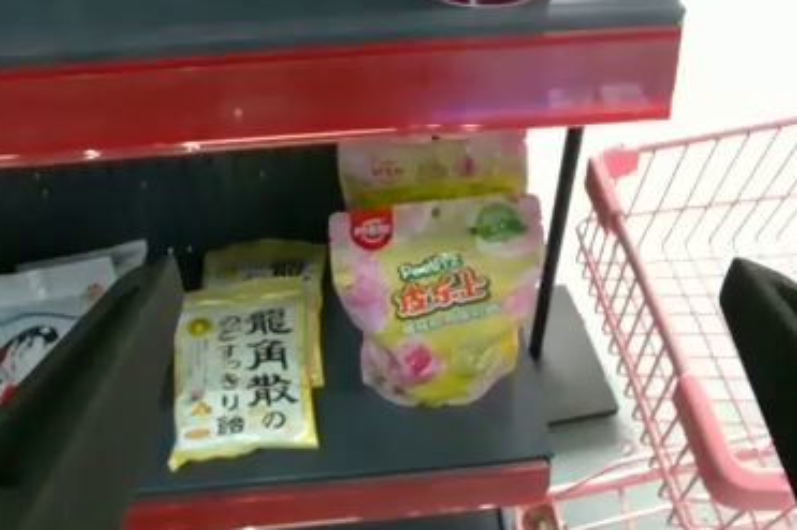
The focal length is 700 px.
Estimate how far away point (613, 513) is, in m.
1.179
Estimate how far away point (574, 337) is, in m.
1.408
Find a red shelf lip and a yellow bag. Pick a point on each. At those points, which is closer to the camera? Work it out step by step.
Red shelf lip: at (46, 114), depth: about 30.1 cm
Yellow bag: at (241, 391), depth: about 67.9 cm
Comparison: 30.1 < 67.9
Closer: red shelf lip
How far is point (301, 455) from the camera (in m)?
0.662
